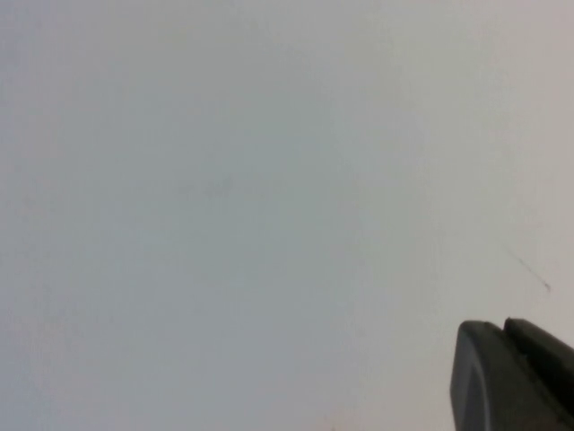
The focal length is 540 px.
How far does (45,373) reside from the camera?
505mm

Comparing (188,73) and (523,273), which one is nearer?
(188,73)

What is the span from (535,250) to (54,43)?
0.491 metres

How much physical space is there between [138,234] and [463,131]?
309 millimetres

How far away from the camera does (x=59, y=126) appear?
45.2 centimetres

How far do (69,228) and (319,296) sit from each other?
23.6cm

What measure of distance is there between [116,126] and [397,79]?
0.806 feet

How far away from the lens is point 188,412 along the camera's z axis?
548 millimetres

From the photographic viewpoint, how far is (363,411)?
0.590 m

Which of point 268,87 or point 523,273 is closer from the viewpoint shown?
point 268,87

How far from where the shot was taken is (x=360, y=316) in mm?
550

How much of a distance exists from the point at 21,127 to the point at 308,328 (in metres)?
0.314

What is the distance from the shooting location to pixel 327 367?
563 millimetres

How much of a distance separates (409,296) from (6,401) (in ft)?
1.298

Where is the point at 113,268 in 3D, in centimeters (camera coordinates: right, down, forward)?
(-15.5, 4.3, 48.5)

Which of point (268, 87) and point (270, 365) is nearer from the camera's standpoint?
point (268, 87)

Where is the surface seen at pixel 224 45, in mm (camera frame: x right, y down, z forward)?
(-54, -146, 457)

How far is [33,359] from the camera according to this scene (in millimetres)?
498

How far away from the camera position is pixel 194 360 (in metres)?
0.529

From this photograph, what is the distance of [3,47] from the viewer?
43.6cm

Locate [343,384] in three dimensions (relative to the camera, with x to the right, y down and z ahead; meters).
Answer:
(0.057, 0.172, 0.573)
